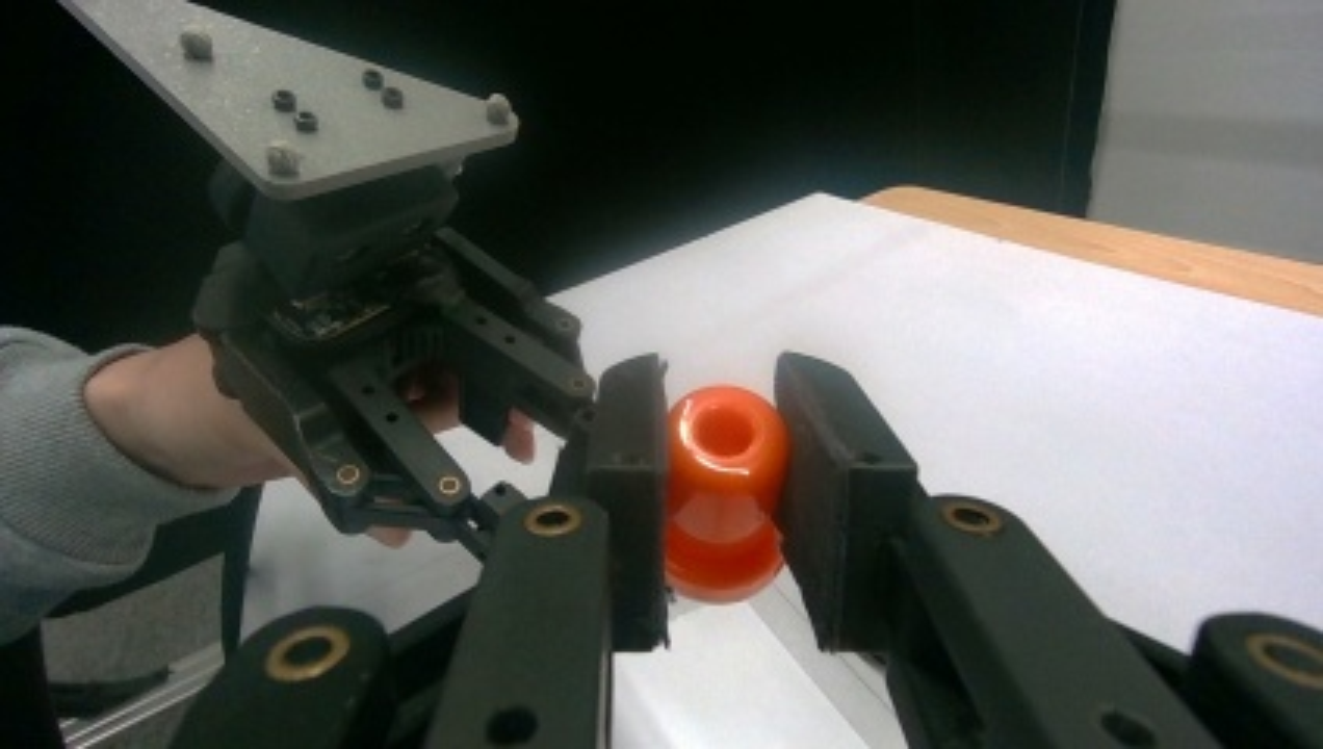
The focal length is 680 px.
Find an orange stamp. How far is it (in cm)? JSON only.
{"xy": [725, 482], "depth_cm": 9.1}
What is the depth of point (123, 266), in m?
0.735
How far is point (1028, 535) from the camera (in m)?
0.067
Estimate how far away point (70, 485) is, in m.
0.206
